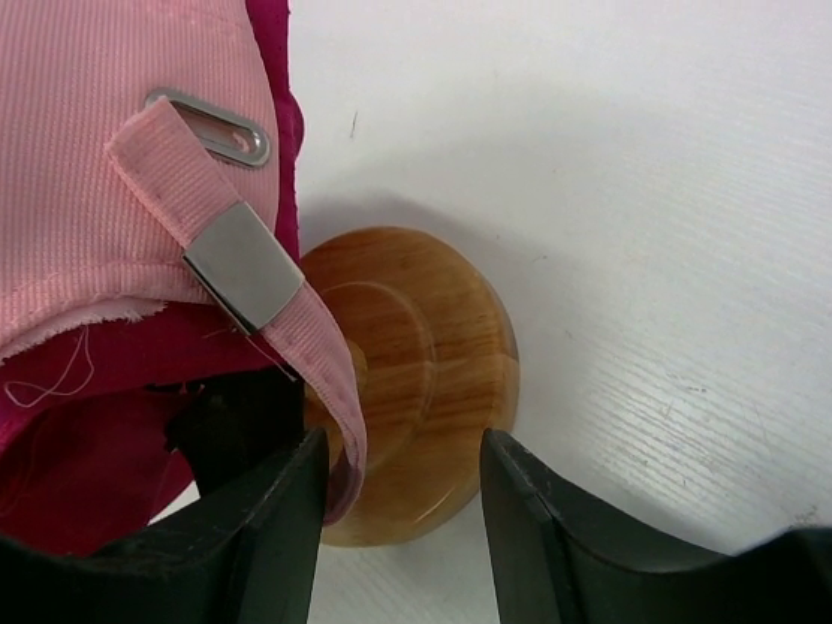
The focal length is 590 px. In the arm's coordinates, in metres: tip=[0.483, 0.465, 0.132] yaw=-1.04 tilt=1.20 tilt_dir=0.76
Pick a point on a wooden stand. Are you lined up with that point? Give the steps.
Wooden stand: pixel (425, 325)
Spot straight below the gripper: (392, 431)
Gap right in the picture ≈ -0.040 m, ignoring height (the point only appears right of the landing spot because of the viewpoint)
Gap up in the picture ≈ 0.063 m
Picture right, in the arm's axes = (cos(yaw), sin(yaw)) = (cos(-1.04), sin(-1.04)) = (0.506, -0.862)
Picture up, in the arm's axes = (-sin(yaw), cos(yaw)) = (0.862, 0.506)
Move = gap right · picture right + gap up · picture up = -0.040 · (0.506, -0.862) + 0.063 · (0.862, 0.506) = (0.034, 0.066) m
New position = tip + move = (0.483, 0.465) + (0.034, 0.066) = (0.517, 0.531) m
Length of the move = √(0.034² + 0.066²) = 0.074 m
Lined up (within 0.02 m)? 0.074 ≥ 0.02, so no
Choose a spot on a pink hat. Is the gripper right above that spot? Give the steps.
Pink hat: pixel (80, 178)
Spot straight below the gripper: (392, 431)
Gap right in the picture ≈ -0.014 m
Gap up in the picture ≈ 0.033 m
Picture right, in the arm's axes = (cos(yaw), sin(yaw)) = (cos(-1.04), sin(-1.04)) = (0.506, -0.862)
Picture up, in the arm's axes = (-sin(yaw), cos(yaw)) = (0.862, 0.506)
Move = gap right · picture right + gap up · picture up = -0.014 · (0.506, -0.862) + 0.033 · (0.862, 0.506) = (0.021, 0.029) m
New position = tip + move = (0.483, 0.465) + (0.021, 0.029) = (0.504, 0.494) m
Length of the move = √(0.021² + 0.029²) = 0.036 m
Lined up (within 0.02 m)? 0.036 ≥ 0.02, so no
